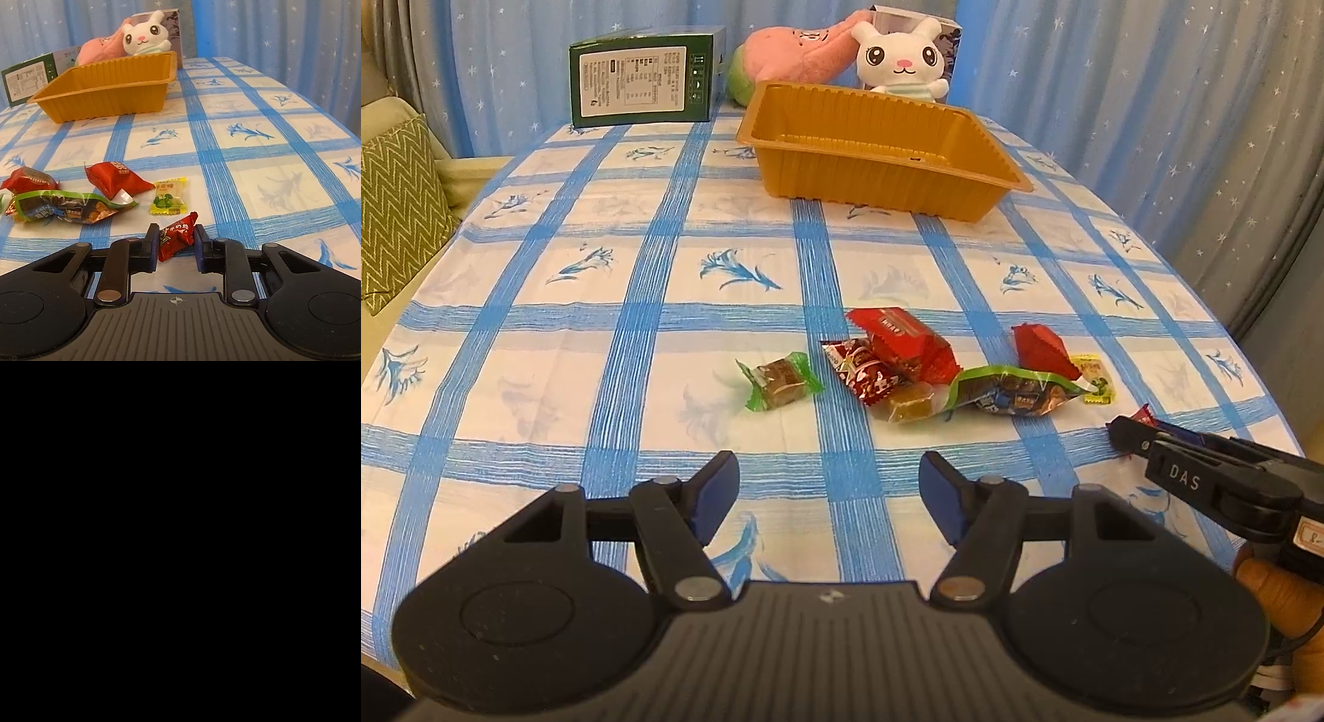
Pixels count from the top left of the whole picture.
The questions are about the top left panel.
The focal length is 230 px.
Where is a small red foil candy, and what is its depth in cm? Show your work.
Position in the image: (177, 236)
Edge pixels: (170, 224), (184, 248)
Size in the image = sqrt((184 - 170)^2 + (248 - 224)^2) = 28 px
Real size: about 1.8 cm
Distance = focal length * real size / size in the image = 230 * 1.8 / 28 = 14.8 cm
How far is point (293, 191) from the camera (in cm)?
20.2
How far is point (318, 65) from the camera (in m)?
0.709
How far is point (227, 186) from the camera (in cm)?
21.8
